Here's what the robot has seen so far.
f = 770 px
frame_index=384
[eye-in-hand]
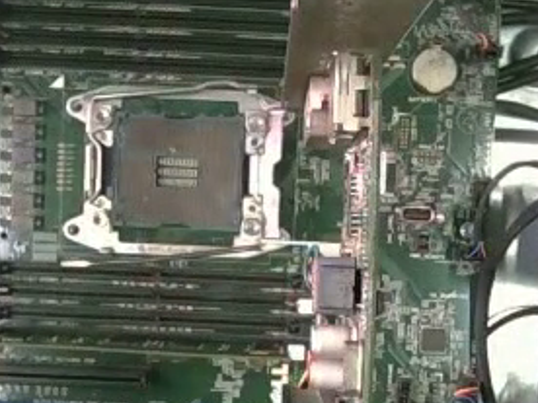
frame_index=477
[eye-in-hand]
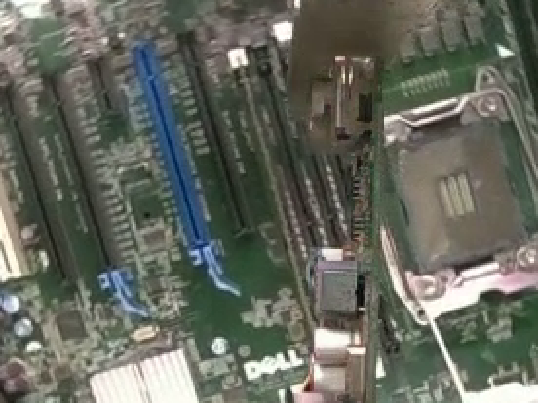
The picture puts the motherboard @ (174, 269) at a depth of 34.4 cm.
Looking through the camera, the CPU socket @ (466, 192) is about 34.4 cm away.
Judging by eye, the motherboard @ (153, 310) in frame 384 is 35.2 cm from the camera.
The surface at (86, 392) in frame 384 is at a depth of 35.1 cm.
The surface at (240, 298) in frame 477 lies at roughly 34.3 cm from the camera.
